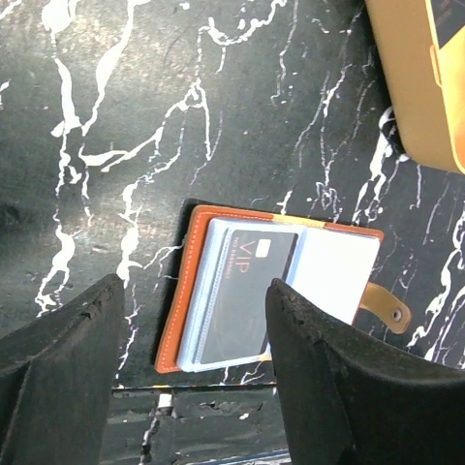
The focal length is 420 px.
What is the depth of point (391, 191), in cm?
30.6
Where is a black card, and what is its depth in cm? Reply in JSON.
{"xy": [260, 252], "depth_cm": 24.6}
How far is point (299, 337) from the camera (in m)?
0.10
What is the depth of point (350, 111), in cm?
26.3
